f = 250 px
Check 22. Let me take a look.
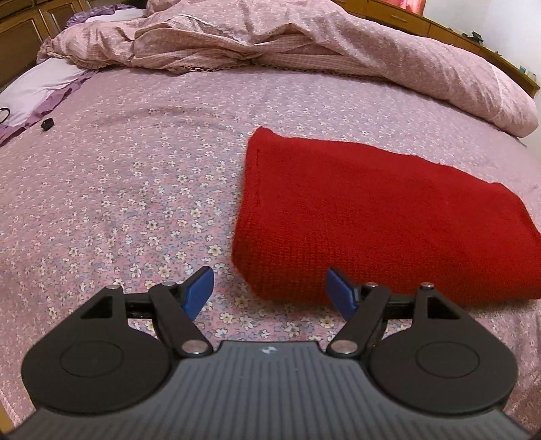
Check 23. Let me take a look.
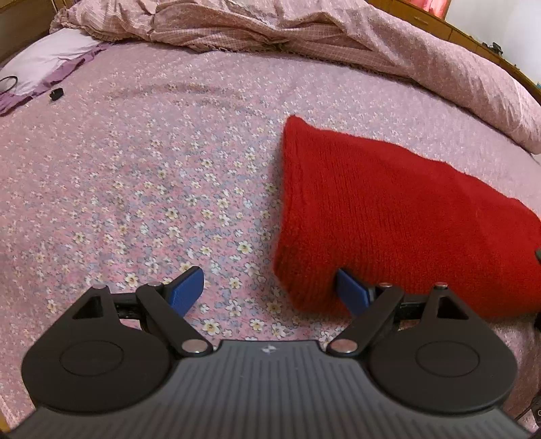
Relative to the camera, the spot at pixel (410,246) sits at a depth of one hundred forty-nine millimetres.
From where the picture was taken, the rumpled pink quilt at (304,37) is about four hundred forty-nine millimetres away.
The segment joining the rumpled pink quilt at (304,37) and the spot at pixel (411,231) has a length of four hundred eighty-nine millimetres.
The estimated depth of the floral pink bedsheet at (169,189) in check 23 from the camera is two hundred twenty millimetres.
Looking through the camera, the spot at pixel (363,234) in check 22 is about one hundred ninety-three millimetres away.
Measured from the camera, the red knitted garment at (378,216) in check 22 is two hundred eight millimetres away.
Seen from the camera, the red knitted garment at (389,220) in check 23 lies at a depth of one hundred sixty-two millimetres.
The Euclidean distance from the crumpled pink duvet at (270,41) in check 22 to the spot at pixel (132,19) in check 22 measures nine hundred twenty-four millimetres.
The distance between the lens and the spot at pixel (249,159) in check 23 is two hundred fifty-nine millimetres.
